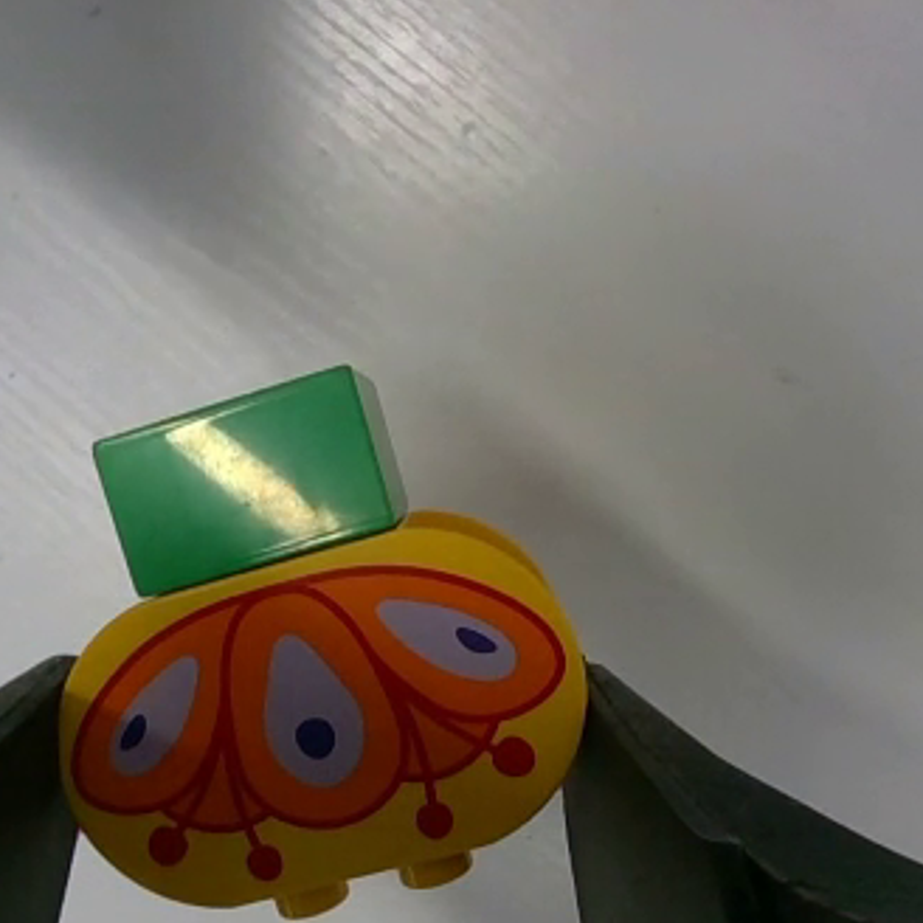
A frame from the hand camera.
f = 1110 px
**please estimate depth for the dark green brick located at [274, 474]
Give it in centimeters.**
about 12.3 cm

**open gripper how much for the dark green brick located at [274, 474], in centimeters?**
about 1.9 cm

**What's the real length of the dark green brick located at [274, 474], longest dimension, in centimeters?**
about 3.2 cm

